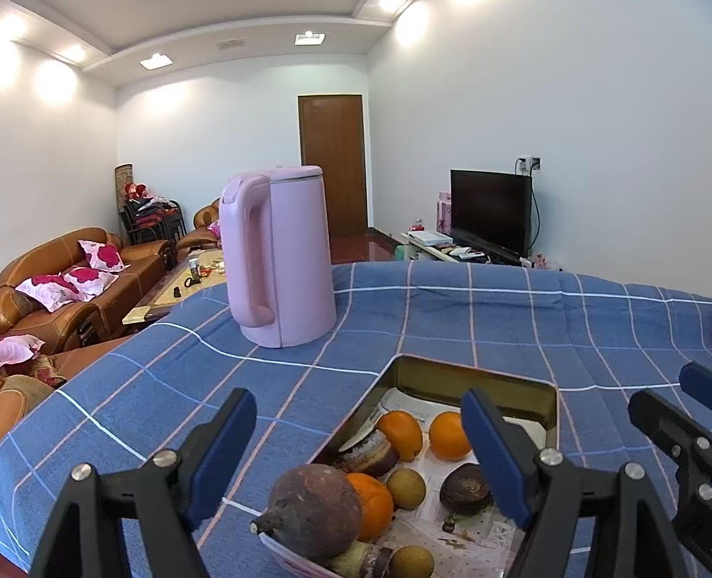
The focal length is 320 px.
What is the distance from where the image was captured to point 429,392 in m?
0.285

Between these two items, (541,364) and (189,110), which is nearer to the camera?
(541,364)

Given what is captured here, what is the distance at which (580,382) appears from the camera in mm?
278

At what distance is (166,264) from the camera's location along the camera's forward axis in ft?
9.523

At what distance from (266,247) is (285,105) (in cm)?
418.6

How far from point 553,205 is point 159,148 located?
4.372 metres

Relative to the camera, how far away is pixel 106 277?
6.262 ft

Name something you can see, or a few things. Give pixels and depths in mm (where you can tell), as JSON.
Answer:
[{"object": "TV", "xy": [492, 211], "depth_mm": 1729}, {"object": "pink metal tin", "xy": [476, 380]}, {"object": "large brown fruit", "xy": [313, 510], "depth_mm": 115}, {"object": "pink electric kettle", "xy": [282, 259], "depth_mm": 357}]

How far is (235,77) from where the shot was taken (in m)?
3.373

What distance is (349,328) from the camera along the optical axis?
1.411ft

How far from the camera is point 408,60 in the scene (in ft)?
8.549

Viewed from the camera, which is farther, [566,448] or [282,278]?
[282,278]

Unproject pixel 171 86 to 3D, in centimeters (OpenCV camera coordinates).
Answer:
(-245.5, -276.5, 314.8)

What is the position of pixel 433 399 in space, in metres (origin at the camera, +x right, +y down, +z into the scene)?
(0.073, 0.103, 0.282)

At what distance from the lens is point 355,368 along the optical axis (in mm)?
339

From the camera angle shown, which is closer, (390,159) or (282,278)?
(282,278)

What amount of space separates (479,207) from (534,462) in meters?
1.990

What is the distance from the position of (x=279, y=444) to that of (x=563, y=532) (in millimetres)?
235
